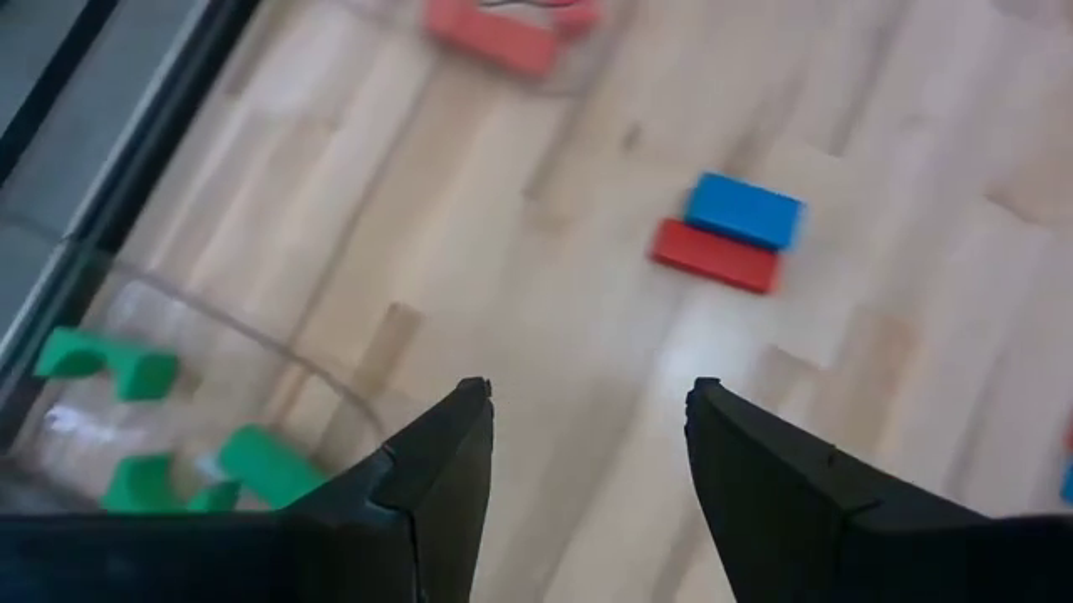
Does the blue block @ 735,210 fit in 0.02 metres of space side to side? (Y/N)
N

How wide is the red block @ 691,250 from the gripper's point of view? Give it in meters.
Looks like 0.025 metres.

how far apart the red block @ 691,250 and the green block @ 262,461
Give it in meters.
It's about 0.279 metres.

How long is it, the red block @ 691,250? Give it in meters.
It's about 0.075 metres long.

